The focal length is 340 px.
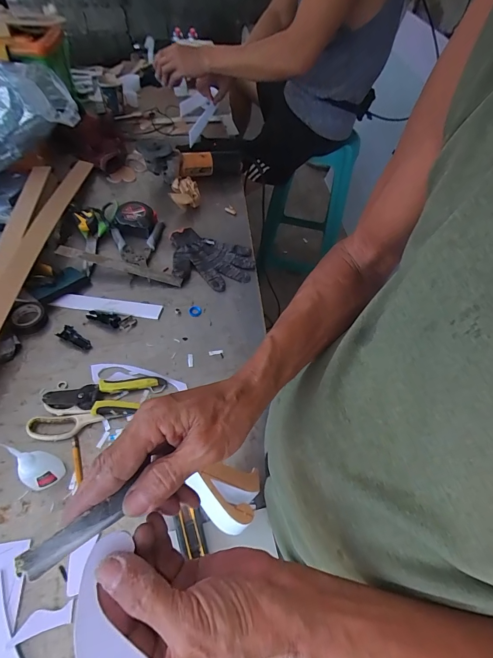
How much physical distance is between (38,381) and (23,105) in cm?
55.9

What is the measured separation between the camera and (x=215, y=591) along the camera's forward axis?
0.207 meters

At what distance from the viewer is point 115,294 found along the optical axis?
0.661 meters

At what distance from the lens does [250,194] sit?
4.285ft

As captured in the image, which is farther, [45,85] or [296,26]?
[296,26]

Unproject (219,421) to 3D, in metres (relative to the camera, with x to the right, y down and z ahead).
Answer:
(-0.019, 0.065, 0.241)

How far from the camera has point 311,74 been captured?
1.045 meters

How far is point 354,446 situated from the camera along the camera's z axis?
0.274 metres

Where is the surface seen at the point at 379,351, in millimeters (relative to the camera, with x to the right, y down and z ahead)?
(114, 19, 291)

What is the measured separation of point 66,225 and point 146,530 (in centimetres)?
72.5

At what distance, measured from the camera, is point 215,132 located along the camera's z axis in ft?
3.369

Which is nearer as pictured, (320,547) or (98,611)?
(98,611)

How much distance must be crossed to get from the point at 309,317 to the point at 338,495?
157 millimetres

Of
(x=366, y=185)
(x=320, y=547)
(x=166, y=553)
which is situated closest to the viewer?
(x=166, y=553)

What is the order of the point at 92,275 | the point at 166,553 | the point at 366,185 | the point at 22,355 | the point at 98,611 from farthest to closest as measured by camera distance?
the point at 366,185 → the point at 92,275 → the point at 22,355 → the point at 166,553 → the point at 98,611

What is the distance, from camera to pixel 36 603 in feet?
1.249

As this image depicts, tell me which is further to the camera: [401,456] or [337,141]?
[337,141]

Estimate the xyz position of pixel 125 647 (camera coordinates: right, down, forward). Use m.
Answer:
(-0.070, 0.184, 0.197)

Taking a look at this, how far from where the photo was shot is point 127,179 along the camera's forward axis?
903 mm

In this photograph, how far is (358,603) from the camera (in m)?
0.228

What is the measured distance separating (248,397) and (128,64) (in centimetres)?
156.5

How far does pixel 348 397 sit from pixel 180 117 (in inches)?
44.88

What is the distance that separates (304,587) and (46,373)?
0.494 meters
